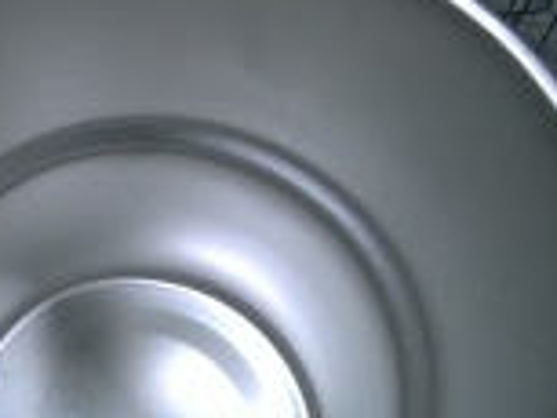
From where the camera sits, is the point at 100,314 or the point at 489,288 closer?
the point at 489,288

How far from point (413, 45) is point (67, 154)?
0.045 meters

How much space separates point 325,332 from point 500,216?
0.102 ft

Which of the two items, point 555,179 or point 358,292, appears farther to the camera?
point 358,292

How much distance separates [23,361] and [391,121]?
6.0 centimetres

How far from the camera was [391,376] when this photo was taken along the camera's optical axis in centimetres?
10.2

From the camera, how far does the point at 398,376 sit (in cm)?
10.1

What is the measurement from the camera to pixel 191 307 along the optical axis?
120mm

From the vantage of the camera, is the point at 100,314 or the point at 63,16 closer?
the point at 63,16

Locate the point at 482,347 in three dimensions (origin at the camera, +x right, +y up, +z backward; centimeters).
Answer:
(2.0, -1.4, -9.0)

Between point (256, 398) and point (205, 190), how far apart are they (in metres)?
0.030

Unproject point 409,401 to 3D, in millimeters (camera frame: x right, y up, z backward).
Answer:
(14, -22, -99)

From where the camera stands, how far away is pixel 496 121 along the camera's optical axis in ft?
0.290

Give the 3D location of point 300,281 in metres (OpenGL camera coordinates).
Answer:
(0.002, -0.010, -0.113)

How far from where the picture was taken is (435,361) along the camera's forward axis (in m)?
0.097

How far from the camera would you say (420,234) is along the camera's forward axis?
9.9 centimetres

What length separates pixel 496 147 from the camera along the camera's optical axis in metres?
0.089

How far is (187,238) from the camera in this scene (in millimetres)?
117

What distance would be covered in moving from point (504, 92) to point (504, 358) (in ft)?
0.087

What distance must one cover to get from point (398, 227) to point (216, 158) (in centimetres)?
2.5

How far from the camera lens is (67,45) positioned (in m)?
0.092
